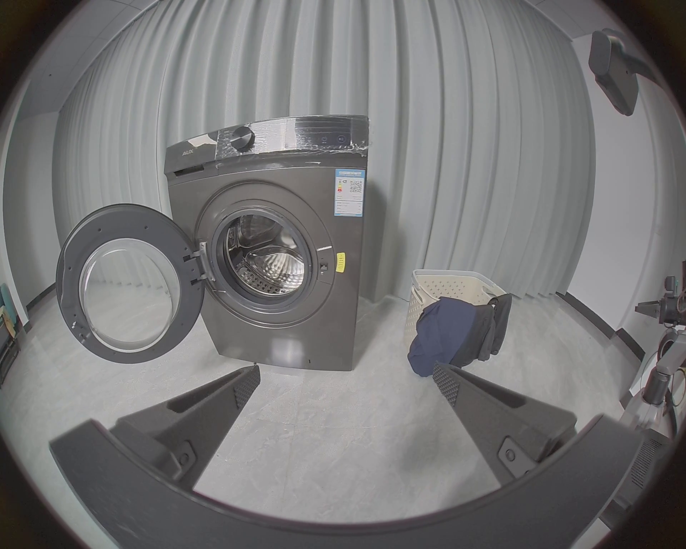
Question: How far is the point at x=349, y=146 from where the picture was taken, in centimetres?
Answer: Roughly 36.4 centimetres.

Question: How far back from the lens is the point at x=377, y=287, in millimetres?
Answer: Roughly 1127 millimetres.

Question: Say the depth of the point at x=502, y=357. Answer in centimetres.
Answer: Roughly 72.1 centimetres.

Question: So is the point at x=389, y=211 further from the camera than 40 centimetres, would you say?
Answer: Yes.

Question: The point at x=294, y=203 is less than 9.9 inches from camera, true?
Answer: No.

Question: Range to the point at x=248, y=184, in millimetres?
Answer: Roughly 421 millimetres.

